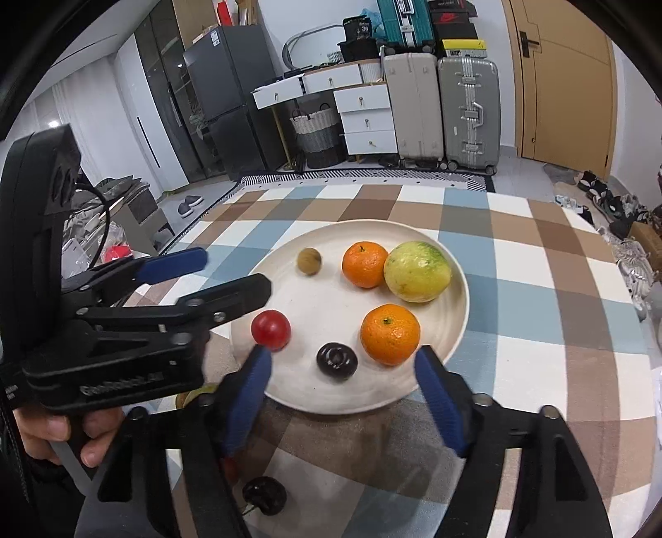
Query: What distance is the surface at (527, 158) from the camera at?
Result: Close to 1.57 metres.
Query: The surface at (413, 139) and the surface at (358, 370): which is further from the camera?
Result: I think the surface at (413, 139).
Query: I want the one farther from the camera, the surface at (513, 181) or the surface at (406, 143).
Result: The surface at (406, 143) is farther.
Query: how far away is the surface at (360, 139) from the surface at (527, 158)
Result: My estimate is 1.48 metres.
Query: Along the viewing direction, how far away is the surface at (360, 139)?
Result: Roughly 1.64 metres from the viewpoint.
